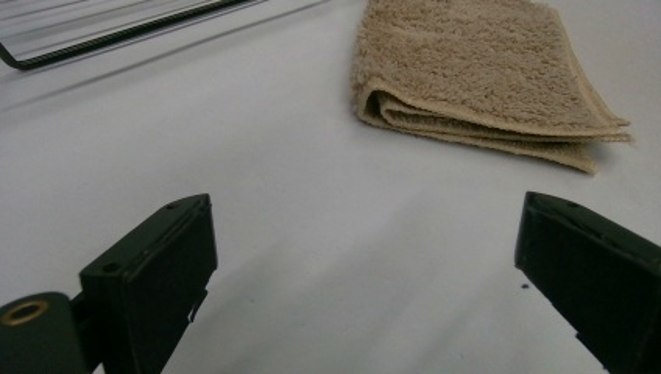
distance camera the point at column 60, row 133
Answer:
14.4 cm
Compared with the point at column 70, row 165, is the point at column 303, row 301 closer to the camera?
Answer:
Yes
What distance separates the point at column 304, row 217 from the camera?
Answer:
13.2 cm
